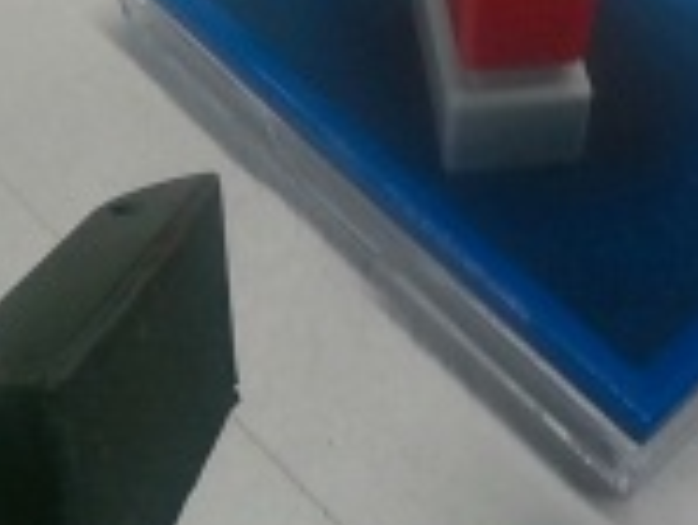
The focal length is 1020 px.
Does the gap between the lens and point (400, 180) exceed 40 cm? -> No.
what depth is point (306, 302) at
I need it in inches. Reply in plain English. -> From the viewpoint of this photo, point (306, 302) is 6.9 in away.
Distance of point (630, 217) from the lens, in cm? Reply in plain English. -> From the lens, point (630, 217) is about 16.1 cm away.
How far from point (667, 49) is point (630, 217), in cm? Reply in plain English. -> The actual distance between point (630, 217) and point (667, 49) is close to 4.1 cm.
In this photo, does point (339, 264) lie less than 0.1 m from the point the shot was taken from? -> No.
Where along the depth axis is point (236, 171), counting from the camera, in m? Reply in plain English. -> In this image, the depth of point (236, 171) is roughly 0.190 m.
